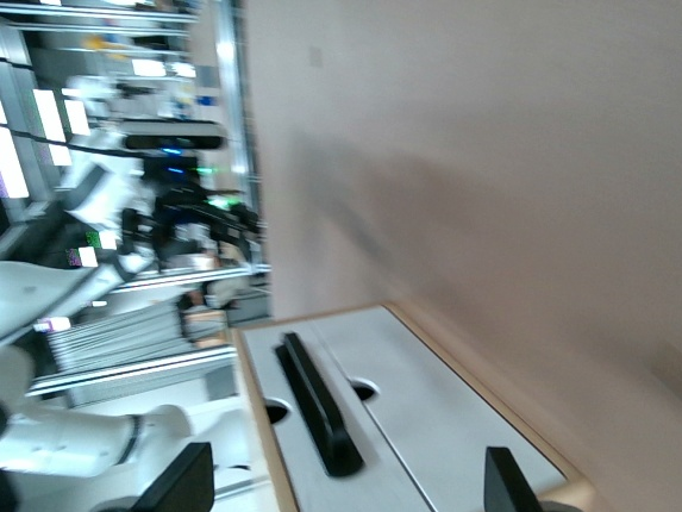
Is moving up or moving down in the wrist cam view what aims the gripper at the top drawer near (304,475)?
down

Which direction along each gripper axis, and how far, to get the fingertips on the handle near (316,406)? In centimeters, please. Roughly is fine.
left 4cm, down 6cm and forward 21cm

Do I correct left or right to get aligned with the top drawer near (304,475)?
left

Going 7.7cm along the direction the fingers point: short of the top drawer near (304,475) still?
yes

